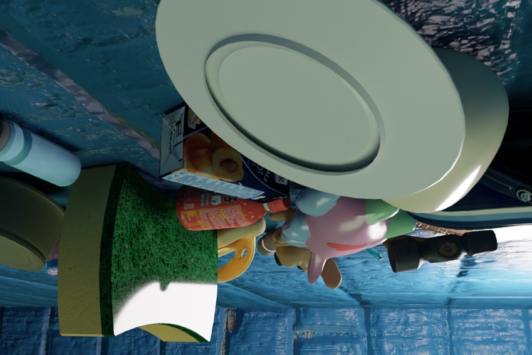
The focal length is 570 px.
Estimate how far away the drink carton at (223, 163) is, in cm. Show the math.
Endpoints: (171, 110), (288, 197)
Actual size: about 13.6 cm
Apparent size = sqrt((288 - 171)^2 + (197 - 110)^2) = 146 px
Distance = focal length * actual size / apparent size = 570 * 13.6 / 146 = 53.1 cm
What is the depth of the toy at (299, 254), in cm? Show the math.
Endpoints: (273, 213), (333, 288)
Actual size: about 14.3 cm
Apparent size = sqrt((333 - 273)^2 + (288 - 213)^2) = 96 px
Distance = focal length * actual size / apparent size = 570 * 14.3 / 96 = 84.9 cm
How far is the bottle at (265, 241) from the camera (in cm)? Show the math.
Endpoints: (267, 231), (267, 256)
Actual size: about 4.2 cm
Apparent size = 256 - 231 = 25 px
Distance = focal length * actual size / apparent size = 570 * 4.2 / 25 = 95.8 cm
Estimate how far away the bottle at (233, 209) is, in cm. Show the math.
Endpoints: (177, 194), (289, 208)
Actual size: about 13.8 cm
Apparent size = sqrt((289 - 177)^2 + (208 - 194)^2) = 113 px
Distance = focal length * actual size / apparent size = 570 * 13.8 / 113 = 69.6 cm
